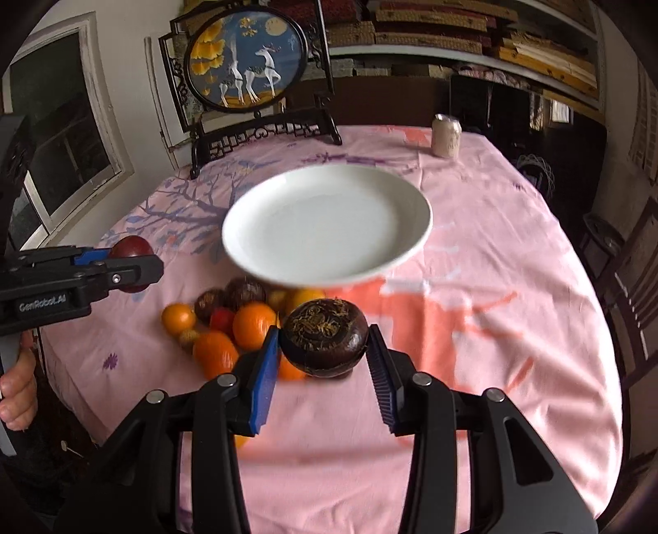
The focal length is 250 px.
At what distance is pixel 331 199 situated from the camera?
1.176ft

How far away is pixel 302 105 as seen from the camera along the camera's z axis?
1153 millimetres

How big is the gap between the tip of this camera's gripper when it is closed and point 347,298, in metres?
0.114

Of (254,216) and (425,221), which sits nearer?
(425,221)

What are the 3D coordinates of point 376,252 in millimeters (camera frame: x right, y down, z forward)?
(56, -18, 272)

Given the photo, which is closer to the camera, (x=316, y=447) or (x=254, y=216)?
(x=316, y=447)

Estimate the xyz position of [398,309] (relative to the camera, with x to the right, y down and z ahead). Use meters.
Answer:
(0.067, 0.038, 0.224)

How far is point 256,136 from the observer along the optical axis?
585 mm

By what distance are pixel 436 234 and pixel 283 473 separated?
11.52 inches

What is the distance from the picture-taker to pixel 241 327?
19.2 centimetres

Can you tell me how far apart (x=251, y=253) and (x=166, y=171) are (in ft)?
4.819

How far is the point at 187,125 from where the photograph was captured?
0.514 metres

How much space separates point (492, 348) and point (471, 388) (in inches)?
1.69

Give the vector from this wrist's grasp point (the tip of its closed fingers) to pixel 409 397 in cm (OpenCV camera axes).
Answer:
(2.5, 0.4, -6.1)

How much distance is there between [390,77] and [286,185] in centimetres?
101.4

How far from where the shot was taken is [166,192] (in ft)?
1.708

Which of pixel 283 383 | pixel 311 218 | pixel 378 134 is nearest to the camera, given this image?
pixel 283 383

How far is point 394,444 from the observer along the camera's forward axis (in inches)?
5.52

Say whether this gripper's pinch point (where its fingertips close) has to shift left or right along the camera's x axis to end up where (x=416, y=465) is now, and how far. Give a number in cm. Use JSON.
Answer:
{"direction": "right", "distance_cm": 2.0}

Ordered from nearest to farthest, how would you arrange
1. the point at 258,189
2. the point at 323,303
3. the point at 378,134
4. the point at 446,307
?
the point at 323,303 < the point at 446,307 < the point at 258,189 < the point at 378,134

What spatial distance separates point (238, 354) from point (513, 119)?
4.509ft

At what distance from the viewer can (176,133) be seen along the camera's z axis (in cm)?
122.8

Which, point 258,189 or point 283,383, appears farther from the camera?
point 258,189

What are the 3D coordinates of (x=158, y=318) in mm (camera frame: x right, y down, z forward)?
(-193, 58, 243)

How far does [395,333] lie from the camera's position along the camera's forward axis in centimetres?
20.7

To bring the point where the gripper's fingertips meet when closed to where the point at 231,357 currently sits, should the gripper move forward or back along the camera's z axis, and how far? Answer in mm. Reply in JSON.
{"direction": "forward", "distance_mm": 46}

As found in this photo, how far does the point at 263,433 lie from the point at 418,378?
0.473 ft
